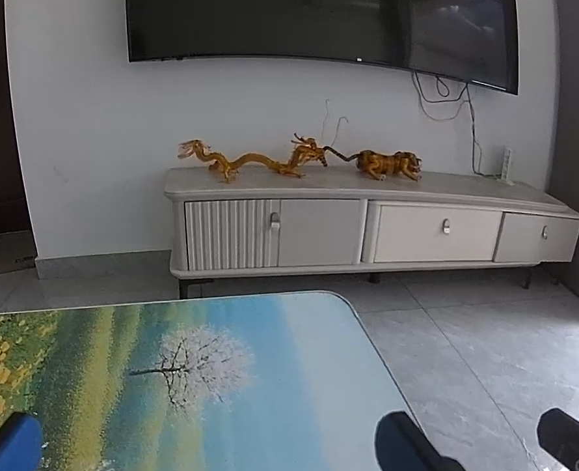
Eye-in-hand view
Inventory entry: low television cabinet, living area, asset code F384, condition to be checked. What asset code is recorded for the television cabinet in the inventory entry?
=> Asset code F384.
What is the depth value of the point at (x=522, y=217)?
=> About 145.9 cm from the camera.
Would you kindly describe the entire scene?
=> A table with a colourful printed top depicting a blossoming tree occupies the foreground, with dark gripper parts visible along the lower edge. Behind it, a long, pale cabinet stands on a grey tiled floor against a white wall, with a dragon-like figure and a tiger-like figure on top. A large dark screen is mounted above, and loose cables hang down from it.
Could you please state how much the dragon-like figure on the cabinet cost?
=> The photo does not show its price, so I cannot tell.
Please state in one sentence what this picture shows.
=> The picture shows a room with a table printed with a landscape in the foreground and a low, pale cabinet holding golden-brown animal figures beneath a wall-mounted screen.
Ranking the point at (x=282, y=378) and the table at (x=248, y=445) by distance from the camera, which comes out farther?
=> The point at (x=282, y=378), I'd say.
